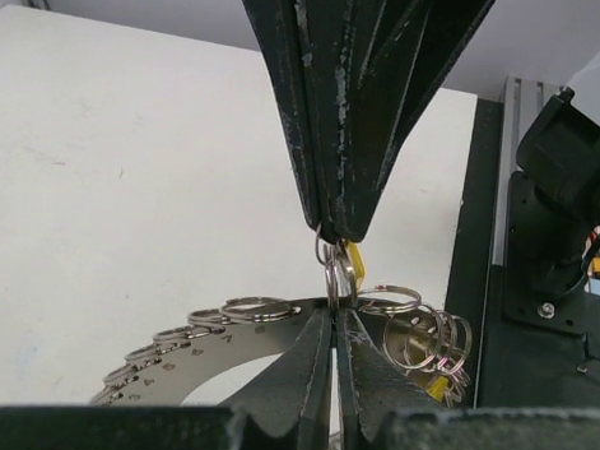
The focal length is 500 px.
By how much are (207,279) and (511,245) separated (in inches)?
11.05

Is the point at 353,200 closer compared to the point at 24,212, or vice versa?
the point at 353,200

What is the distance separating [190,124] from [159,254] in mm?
197

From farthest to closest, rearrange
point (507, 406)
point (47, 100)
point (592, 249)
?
point (47, 100) > point (592, 249) > point (507, 406)

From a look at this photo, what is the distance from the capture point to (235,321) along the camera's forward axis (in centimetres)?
16.0

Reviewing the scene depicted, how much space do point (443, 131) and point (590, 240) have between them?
0.214 m

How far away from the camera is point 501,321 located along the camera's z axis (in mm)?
406

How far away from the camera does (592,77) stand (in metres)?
0.346

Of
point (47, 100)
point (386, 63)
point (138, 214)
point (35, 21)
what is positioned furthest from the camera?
point (35, 21)

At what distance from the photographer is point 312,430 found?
0.225ft

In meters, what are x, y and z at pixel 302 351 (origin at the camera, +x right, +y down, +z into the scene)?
(0.001, 0.027, 0.106)

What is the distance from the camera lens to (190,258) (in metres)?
0.457

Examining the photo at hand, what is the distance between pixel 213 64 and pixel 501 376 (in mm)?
533

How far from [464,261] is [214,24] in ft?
1.740

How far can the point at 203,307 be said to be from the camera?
41.9 centimetres

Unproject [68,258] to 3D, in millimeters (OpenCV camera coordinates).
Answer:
(-204, 30, 456)

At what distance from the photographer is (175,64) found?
27.10 inches

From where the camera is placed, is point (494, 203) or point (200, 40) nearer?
point (494, 203)

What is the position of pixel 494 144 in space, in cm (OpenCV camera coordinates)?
(23.2, -9.5, 58.5)

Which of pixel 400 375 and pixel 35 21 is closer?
pixel 400 375

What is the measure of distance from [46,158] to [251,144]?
0.704 ft

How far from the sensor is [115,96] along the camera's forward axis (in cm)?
63.6

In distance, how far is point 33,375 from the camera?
377 mm
